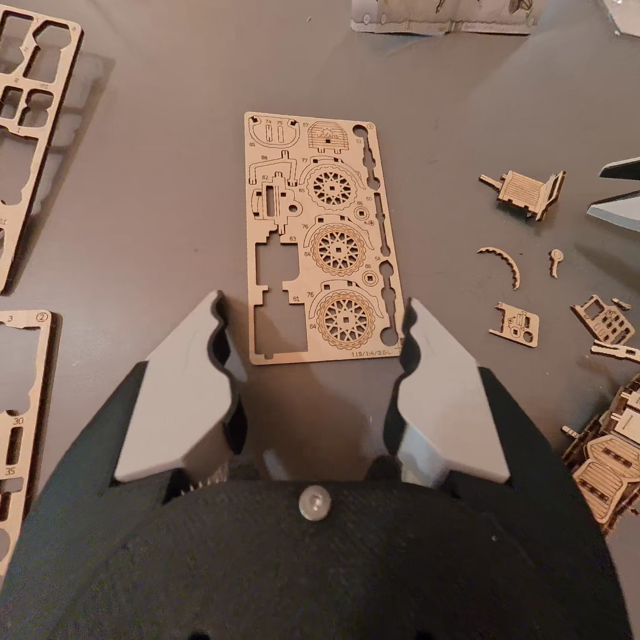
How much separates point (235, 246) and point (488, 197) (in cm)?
18.1

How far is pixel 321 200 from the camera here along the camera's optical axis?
17.1cm

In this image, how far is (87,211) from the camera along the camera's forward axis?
148mm

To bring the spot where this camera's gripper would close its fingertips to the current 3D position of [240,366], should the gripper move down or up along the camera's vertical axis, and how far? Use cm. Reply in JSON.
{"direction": "down", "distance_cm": 3.9}

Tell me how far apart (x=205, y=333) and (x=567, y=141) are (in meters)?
0.311

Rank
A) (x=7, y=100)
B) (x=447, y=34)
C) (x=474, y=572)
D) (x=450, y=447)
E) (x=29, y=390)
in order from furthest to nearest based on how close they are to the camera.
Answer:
(x=447, y=34) > (x=7, y=100) > (x=29, y=390) > (x=450, y=447) > (x=474, y=572)

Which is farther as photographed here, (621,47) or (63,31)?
(621,47)

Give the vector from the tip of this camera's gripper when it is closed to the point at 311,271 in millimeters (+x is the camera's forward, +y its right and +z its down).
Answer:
(6, -5, -14)

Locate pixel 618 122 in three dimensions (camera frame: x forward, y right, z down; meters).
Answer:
(0.234, 0.260, -0.172)

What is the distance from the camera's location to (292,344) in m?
0.149

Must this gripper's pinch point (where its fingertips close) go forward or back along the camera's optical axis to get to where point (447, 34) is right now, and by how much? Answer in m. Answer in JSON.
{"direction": "forward", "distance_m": 0.076}

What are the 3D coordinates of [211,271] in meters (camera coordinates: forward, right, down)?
(0.151, -0.061, -0.027)

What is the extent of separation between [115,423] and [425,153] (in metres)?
0.233

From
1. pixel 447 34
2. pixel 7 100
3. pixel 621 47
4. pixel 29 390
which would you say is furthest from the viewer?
pixel 621 47

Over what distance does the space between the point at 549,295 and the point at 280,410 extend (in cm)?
19.1

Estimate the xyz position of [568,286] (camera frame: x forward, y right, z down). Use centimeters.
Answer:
(18.5, 17.1, -2.3)

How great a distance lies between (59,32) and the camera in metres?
0.172

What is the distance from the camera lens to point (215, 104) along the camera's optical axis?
178 mm

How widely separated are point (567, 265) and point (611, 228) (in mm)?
57

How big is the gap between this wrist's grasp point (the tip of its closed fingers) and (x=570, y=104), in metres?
0.285

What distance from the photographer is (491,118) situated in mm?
213

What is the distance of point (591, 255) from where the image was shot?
19.4 centimetres

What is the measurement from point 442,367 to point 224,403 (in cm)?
6.7

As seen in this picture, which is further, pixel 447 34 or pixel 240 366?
pixel 447 34

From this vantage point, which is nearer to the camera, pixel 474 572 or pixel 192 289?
pixel 474 572

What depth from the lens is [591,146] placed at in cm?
22.2

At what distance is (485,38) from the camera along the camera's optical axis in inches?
9.26
